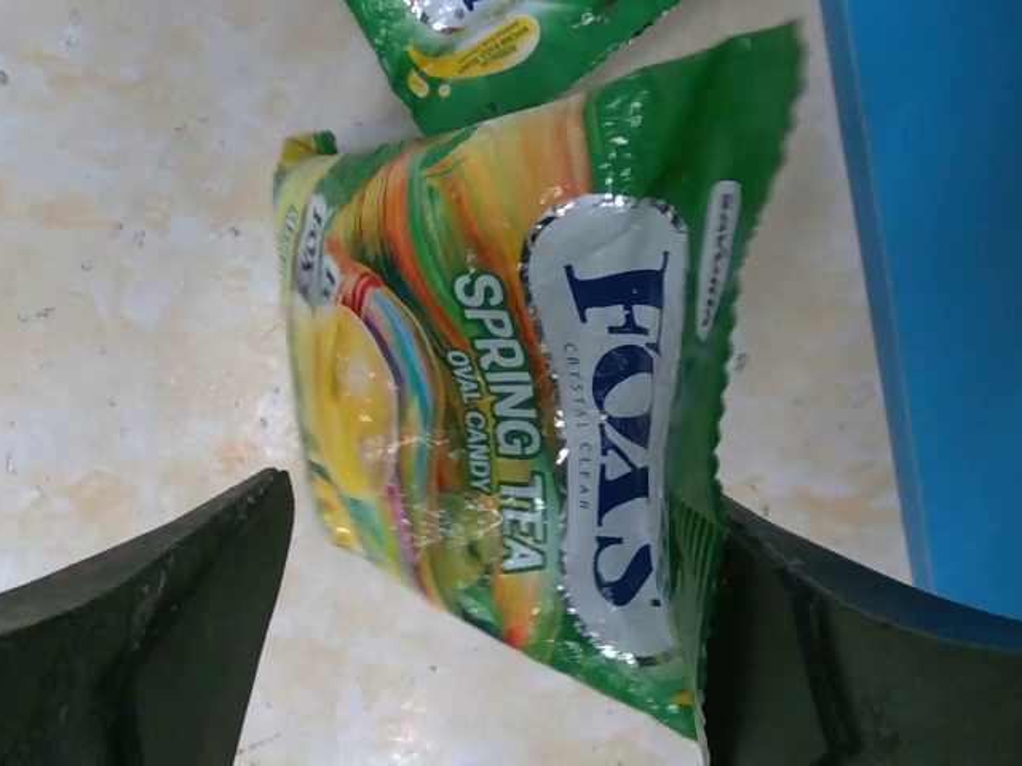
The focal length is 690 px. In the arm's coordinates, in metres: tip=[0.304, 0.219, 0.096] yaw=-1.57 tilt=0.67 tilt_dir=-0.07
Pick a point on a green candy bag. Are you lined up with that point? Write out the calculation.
Green candy bag: at (483, 56)
Where the gripper would land, going straight down: (472, 482)
Offset right in the picture ≈ 0.005 m
Offset up in the picture ≈ 0.101 m
Picture right, in the arm's axes = (cos(yaw), sin(yaw)) = (cos(-1.57), sin(-1.57)) = (0.001, -1.000)
Picture up, in the arm's axes = (-sin(yaw), cos(yaw)) = (1.000, 0.001)
Move = offset right * picture right + offset up * picture up = 0.005 * (0.001, -1.000) + 0.101 * (1.000, 0.001) = (0.101, -0.005) m
New position = tip + move = (0.304, 0.219) + (0.101, -0.005) = (0.405, 0.214) m
Distance to move = sqrt(0.101^2 + (-0.005)^2) = 0.101 m
Lined up (within 0.02 m)? 0.101 >= 0.02, so no
